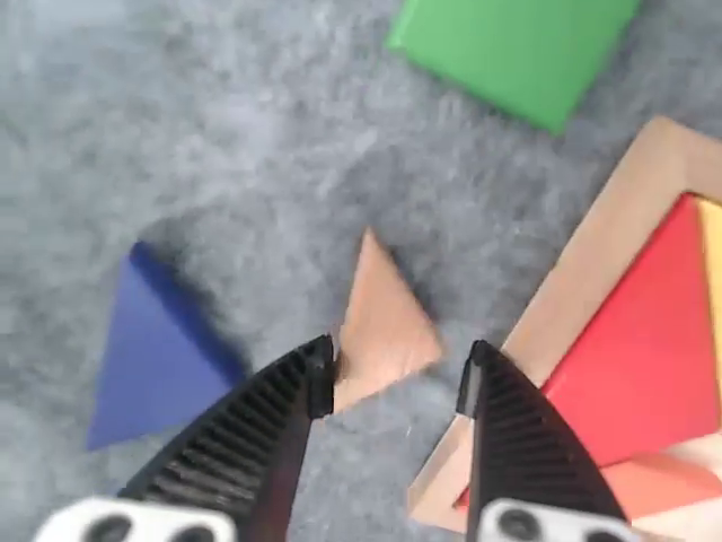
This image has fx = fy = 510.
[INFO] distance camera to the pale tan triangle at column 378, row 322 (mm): 116
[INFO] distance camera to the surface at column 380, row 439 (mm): 144
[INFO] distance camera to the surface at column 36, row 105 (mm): 99
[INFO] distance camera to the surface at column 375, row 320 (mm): 115
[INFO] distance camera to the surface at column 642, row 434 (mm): 131
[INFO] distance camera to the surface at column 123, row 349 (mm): 115
